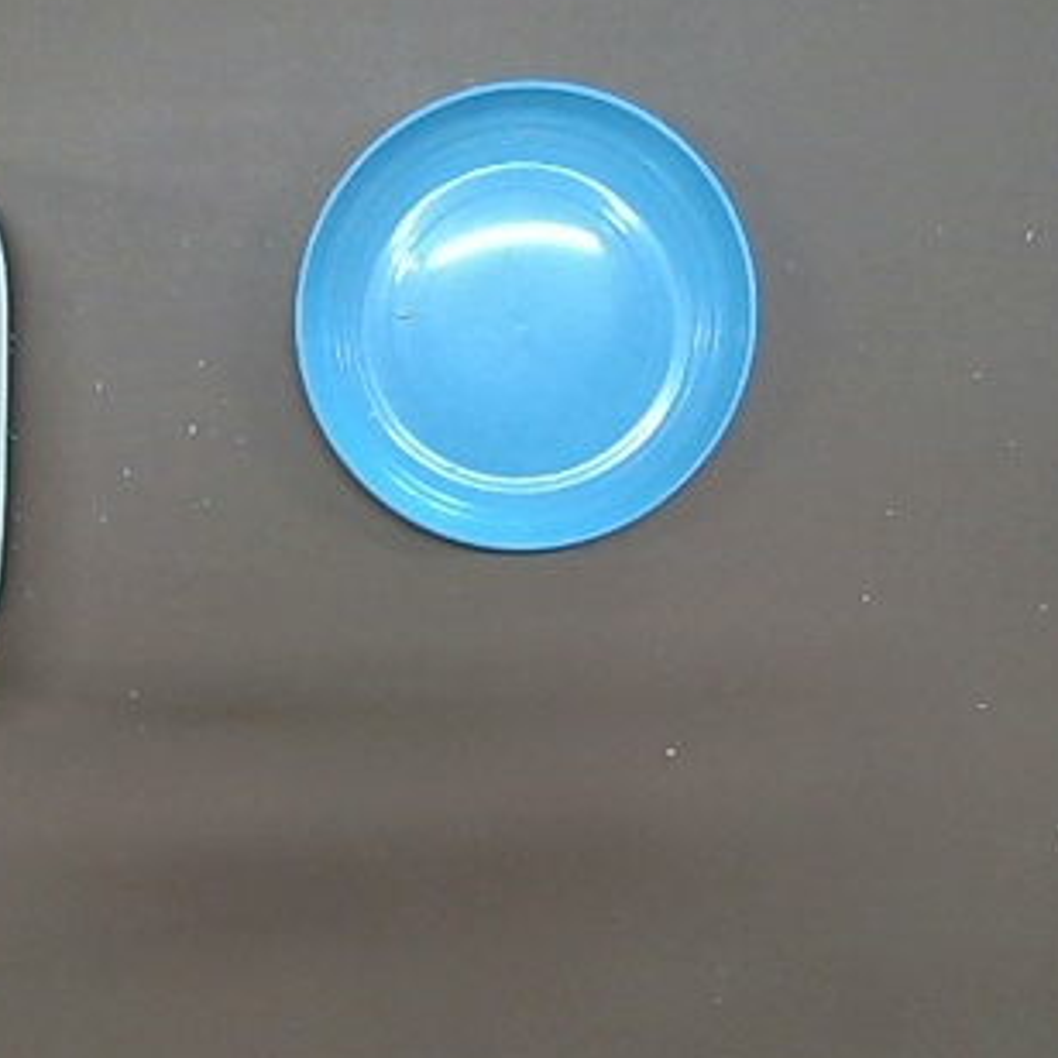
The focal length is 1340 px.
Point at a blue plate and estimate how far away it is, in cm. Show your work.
Position in the image: (530, 276)
Opposite edges: (525, 84), (525, 547)
Size in pixels = 547 − 84 = 463 px
Actual size ≈ 19.8 cm
Depth = focal length × actual size / size in pixels = 1340 × 19.8 / 463 = 57.3 cm
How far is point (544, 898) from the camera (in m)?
0.651
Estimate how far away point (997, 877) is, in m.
0.644
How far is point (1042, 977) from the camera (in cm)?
65.4
